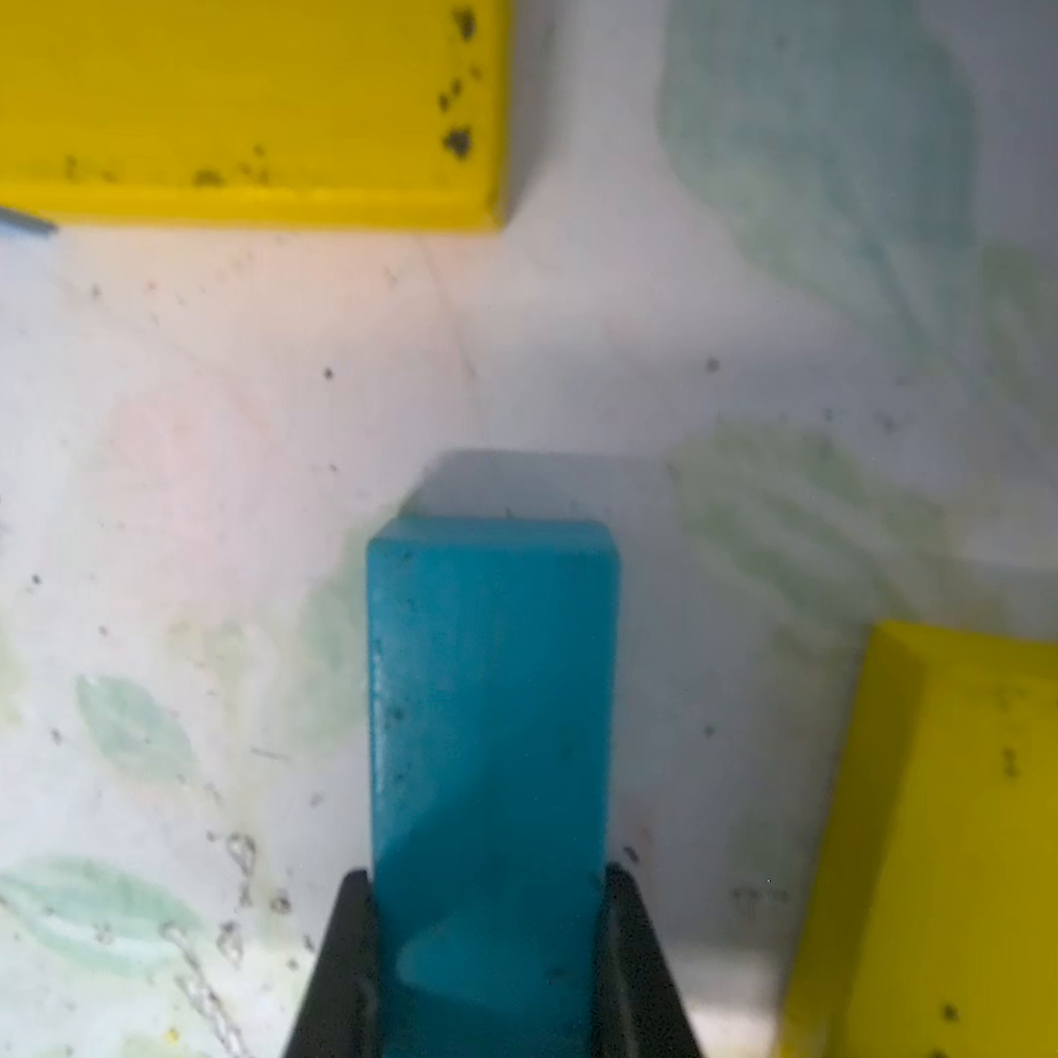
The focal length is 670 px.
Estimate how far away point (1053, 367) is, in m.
0.08
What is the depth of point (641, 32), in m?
0.08
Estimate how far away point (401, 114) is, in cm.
6.8
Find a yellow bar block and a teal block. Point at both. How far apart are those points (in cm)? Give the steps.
Yellow bar block: pixel (244, 59), depth ≈ 6.9 cm
Teal block: pixel (490, 597), depth ≈ 7.7 cm
Gap across the image ≈ 5.8 cm
Depth gap = 7.7 - 6.9 = 0.8 cm
Total distance = √(gap across the image² + depth gap²) = √(5.8² + 0.8²) = 5.9 cm
